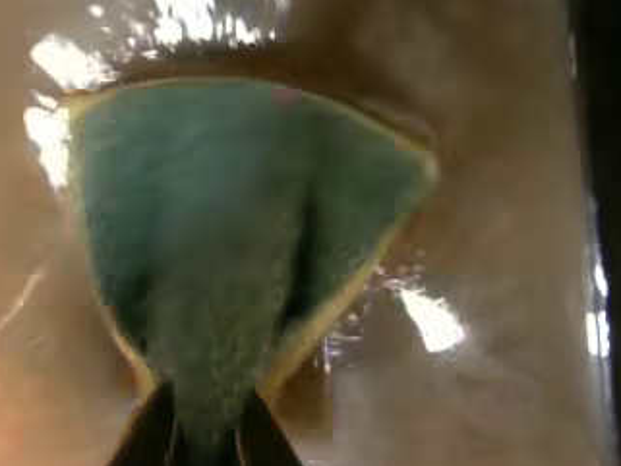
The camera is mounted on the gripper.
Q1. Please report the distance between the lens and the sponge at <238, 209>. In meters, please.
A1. Close to 0.096 m.

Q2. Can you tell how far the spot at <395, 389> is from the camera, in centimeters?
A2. About 12.2 cm.

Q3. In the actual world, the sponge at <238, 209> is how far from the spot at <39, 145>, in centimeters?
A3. They're about 3.8 cm apart.

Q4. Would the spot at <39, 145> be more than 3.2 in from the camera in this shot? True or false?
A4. true

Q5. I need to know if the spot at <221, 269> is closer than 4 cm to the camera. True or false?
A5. false

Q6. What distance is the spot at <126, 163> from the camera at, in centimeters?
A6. Looks like 9.6 cm.

